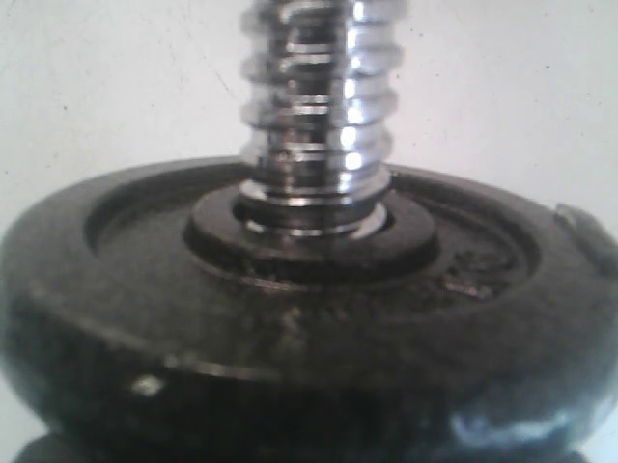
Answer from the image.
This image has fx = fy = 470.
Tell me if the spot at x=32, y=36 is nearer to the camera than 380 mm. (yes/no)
yes
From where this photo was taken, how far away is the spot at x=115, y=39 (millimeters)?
158 mm
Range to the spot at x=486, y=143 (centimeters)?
18.1 cm
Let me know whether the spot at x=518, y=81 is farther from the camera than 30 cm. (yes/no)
no
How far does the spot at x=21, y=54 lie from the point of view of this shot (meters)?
0.159 m
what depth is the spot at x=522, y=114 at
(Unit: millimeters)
178 mm
